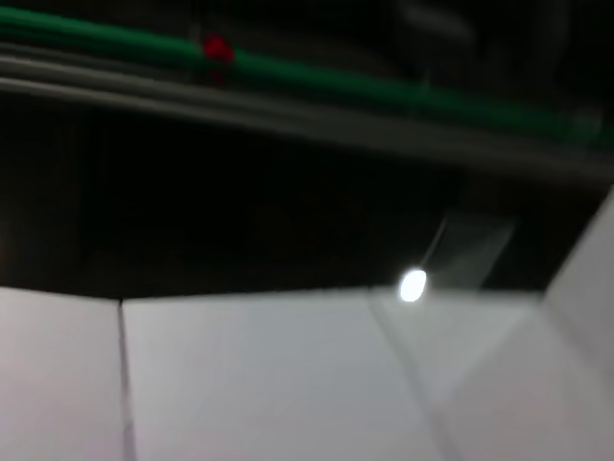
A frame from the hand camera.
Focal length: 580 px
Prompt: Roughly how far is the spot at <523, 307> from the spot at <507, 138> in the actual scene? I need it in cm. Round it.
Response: The distance is about 183 cm.

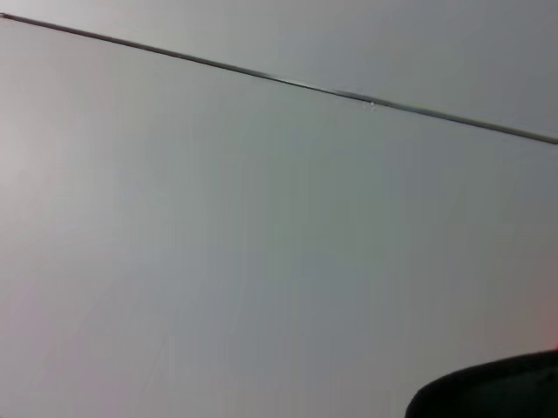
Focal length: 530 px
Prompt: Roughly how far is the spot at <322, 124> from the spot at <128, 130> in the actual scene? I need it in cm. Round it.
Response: The distance is about 20 cm.

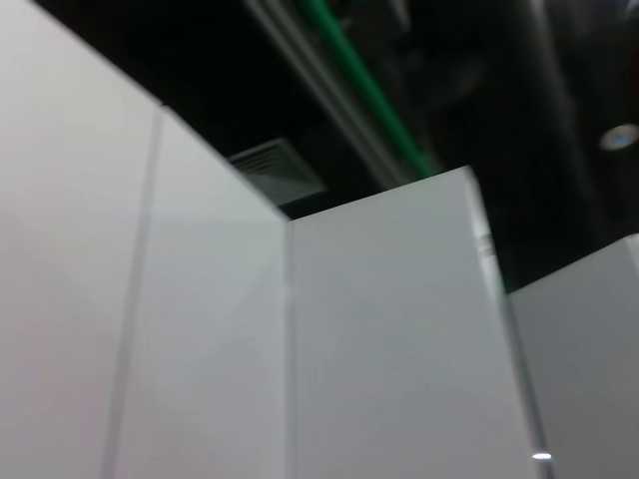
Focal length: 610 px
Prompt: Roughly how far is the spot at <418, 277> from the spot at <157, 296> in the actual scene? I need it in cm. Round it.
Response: The distance is about 47 cm.

